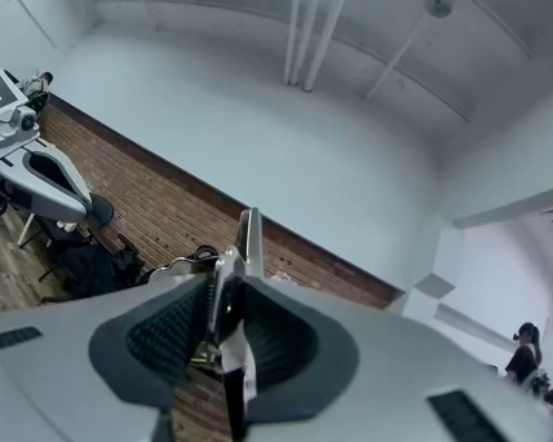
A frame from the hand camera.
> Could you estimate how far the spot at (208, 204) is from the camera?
The depth is 1647 mm.
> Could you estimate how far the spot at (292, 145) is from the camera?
The depth is 1693 mm.
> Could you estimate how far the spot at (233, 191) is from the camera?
The depth is 1559 mm.
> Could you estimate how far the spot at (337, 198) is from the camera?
The depth is 1707 mm.
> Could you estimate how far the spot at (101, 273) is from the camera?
The depth is 1019 mm.
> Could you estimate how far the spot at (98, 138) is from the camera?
The depth is 1484 mm.
